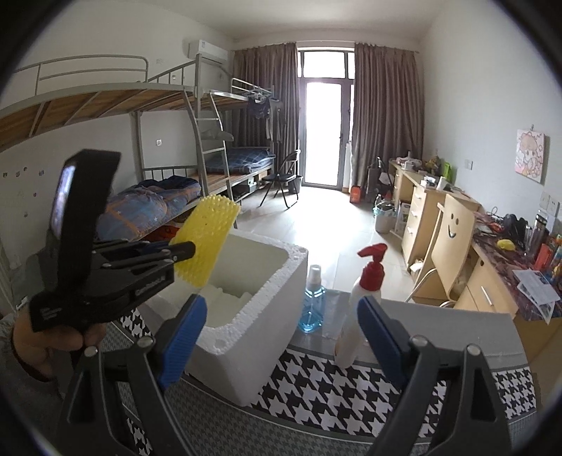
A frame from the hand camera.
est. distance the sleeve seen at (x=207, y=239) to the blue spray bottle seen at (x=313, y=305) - 0.19 metres.
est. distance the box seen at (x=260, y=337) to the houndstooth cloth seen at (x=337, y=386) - 0.16 metres.
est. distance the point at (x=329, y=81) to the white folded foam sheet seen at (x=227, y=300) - 3.88 metres.
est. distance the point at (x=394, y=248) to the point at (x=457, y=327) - 1.90 metres.
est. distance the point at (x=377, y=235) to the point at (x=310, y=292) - 2.22 metres.
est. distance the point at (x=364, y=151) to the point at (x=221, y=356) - 3.56 metres.
